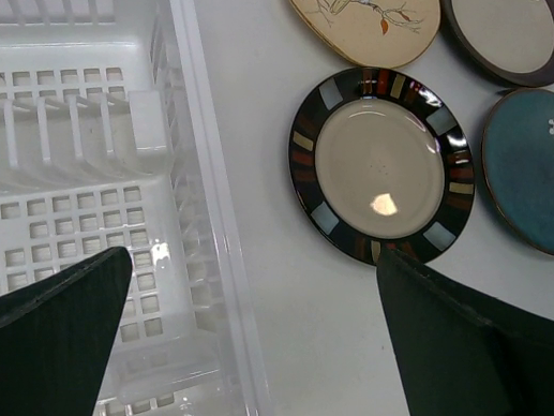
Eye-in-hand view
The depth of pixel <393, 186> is 17.9 inches.
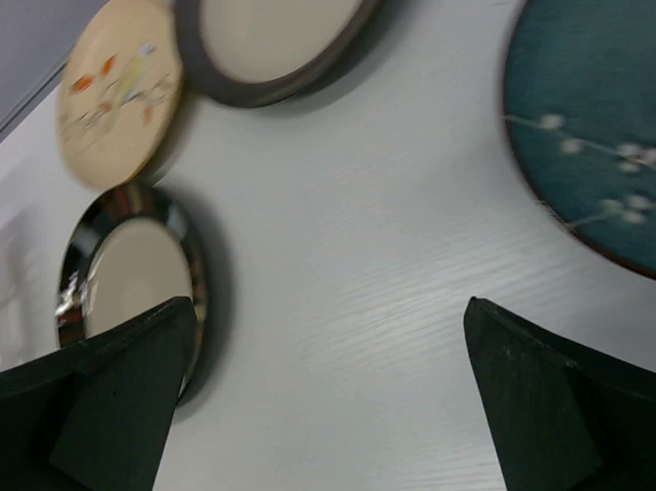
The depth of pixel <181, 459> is 14.8 inches.
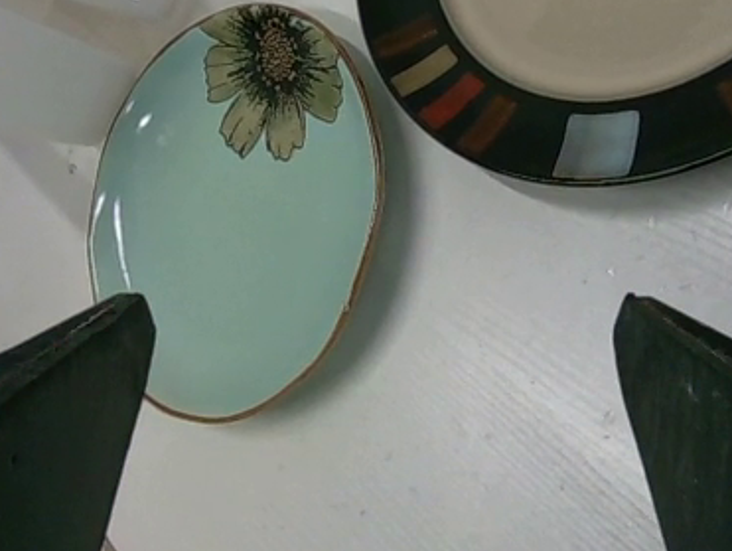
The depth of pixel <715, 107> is 9.3 inches.
